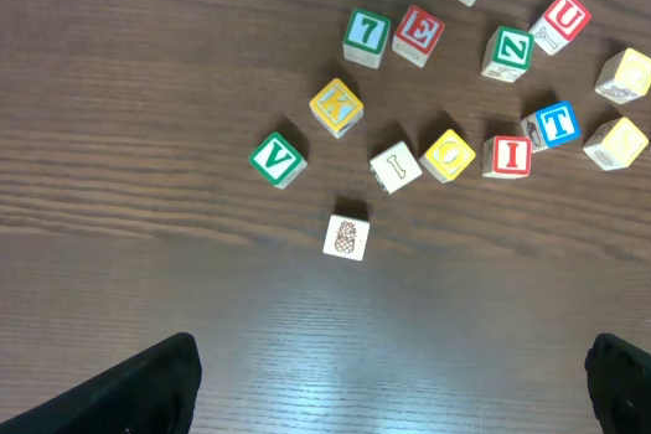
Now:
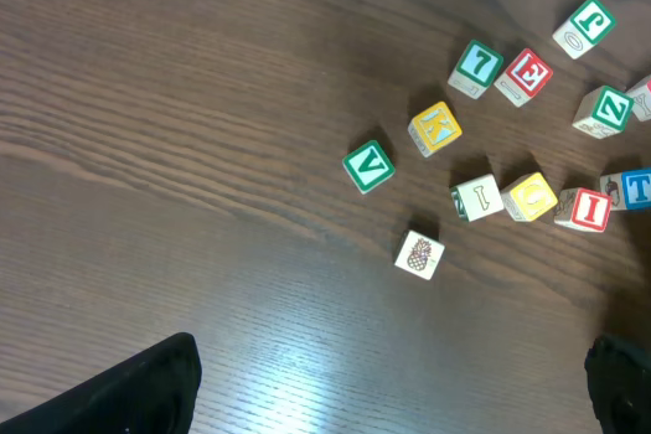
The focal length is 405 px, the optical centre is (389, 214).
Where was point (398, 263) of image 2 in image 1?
[326, 250]
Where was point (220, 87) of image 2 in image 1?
[113, 112]
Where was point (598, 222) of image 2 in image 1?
[521, 167]
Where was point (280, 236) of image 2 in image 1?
[209, 248]
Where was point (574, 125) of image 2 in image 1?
[483, 74]
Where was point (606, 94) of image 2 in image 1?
[504, 35]
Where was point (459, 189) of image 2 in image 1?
[372, 163]
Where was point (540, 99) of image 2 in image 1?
[442, 55]
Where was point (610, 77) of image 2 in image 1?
[511, 17]
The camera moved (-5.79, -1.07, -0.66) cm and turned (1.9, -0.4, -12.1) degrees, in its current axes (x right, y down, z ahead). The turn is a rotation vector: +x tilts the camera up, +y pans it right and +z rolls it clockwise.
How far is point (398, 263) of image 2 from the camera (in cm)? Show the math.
Same point in image 1: (326, 250)
Lens distortion: small
With the camera's turn undone = (326, 250) rotated by (-1.9, 0.4, 12.1) degrees = (321, 250)
Shift in x = 321 - 398 = -77 px
Pixels from centre = 321 - 389 = -68 px
Depth = (focal length * move right - pixels from centre * move ahead) / shift = (405 * (-5.79) - (-68) * (-0.66)) / (-77) = (-2344.95 - 44.88) / (-77) = -2389.83 / (-77) = 31.0 cm
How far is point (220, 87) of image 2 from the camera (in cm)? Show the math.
Same point in image 1: (113, 112)
Lens distortion: small
With the camera's turn undone = (113, 112) rotated by (-1.9, 0.4, 12.1) degrees = (145, 72)
Shift in x = 145 - 220 = -75 px
Pixels from centre = 145 - 389 = -244 px
Depth = (focal length * move right - pixels from centre * move ahead) / shift = (405 * (-5.79) - (-244) * (-0.66)) / (-75) = (-2344.95 - 161.04) / (-75) = -2505.99 / (-75) = 33.4 cm
